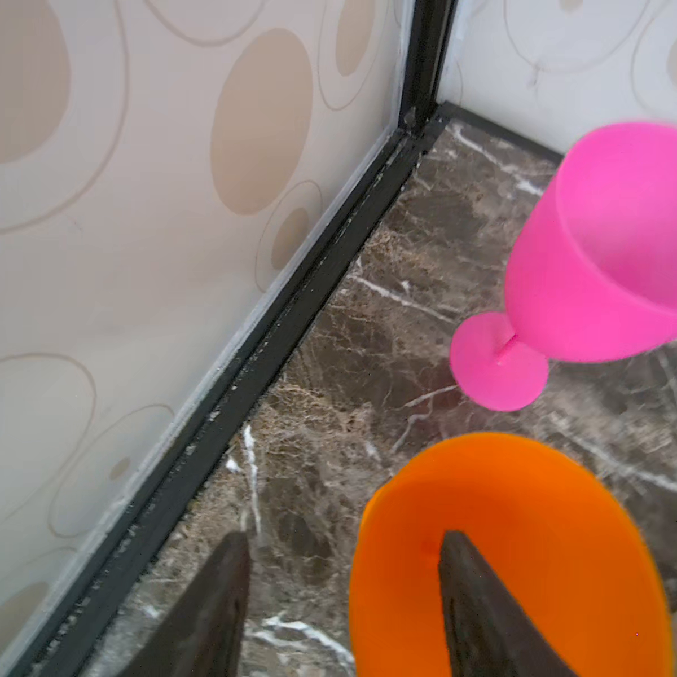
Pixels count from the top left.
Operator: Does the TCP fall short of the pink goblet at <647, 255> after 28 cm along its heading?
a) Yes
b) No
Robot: b)
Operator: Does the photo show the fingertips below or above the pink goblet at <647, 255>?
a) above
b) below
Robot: b)
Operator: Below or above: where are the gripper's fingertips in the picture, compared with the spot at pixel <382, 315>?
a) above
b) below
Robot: b)
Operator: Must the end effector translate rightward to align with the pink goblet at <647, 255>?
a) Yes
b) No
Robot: a)
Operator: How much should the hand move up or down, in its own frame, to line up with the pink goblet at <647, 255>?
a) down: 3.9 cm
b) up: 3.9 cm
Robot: b)
